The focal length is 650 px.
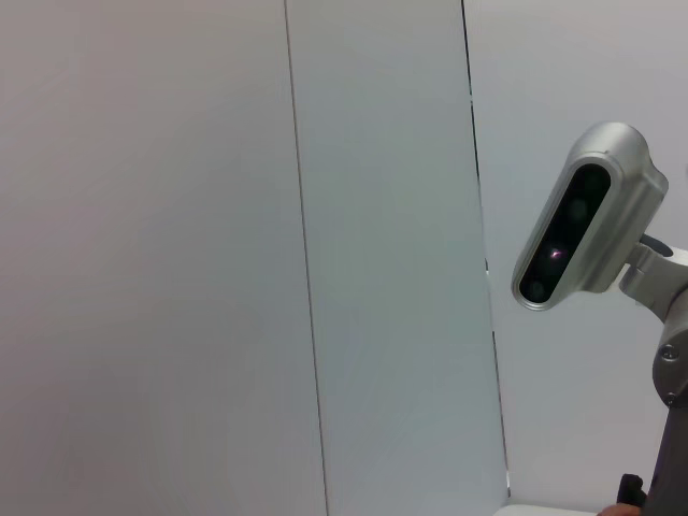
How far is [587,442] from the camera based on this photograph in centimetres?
84.3

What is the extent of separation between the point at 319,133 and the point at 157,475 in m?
0.32

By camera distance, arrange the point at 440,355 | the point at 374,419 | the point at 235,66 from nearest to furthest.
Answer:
the point at 235,66 < the point at 374,419 < the point at 440,355

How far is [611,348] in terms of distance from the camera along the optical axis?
830 mm

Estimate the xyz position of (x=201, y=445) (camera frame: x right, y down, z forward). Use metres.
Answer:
(-0.088, 0.120, 0.427)

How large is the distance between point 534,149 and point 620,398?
1.090 ft

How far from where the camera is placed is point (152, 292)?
406 millimetres

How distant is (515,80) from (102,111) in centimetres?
62.2

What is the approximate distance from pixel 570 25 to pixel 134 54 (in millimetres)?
610

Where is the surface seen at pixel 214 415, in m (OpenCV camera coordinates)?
(-0.082, 0.103, 0.439)

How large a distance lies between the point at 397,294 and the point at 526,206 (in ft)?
0.95

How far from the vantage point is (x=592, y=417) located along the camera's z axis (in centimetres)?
84.1

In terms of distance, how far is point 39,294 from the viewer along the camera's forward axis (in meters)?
0.34

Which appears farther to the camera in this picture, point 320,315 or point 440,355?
point 440,355

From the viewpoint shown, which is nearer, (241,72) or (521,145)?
(241,72)

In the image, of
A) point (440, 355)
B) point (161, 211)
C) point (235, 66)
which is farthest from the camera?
point (440, 355)

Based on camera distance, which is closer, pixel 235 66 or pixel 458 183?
pixel 235 66

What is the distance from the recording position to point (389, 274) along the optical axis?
666 millimetres

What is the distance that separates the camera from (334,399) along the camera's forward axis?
560mm

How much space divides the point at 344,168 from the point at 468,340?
32.3 cm

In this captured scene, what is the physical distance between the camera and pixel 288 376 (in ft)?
1.68

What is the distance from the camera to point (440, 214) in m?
0.79

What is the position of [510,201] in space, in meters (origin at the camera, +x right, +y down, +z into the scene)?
(0.232, -0.080, 0.880)
